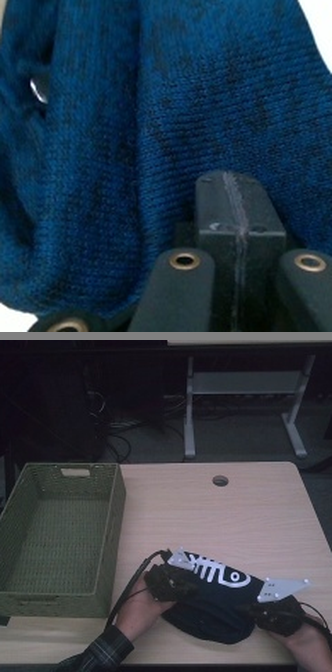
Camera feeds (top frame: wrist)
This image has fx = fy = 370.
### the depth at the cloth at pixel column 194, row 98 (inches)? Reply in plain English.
4.9 inches, roughly.

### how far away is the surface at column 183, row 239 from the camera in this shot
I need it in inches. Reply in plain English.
Around 3.5 inches.

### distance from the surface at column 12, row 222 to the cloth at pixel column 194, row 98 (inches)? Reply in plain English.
Approximately 2.7 inches.

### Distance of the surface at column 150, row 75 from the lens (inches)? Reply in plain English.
5.3 inches, roughly.

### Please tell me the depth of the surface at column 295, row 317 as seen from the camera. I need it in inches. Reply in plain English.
2.4 inches from the camera.

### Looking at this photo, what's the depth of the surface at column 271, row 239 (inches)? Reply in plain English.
Around 3.0 inches.

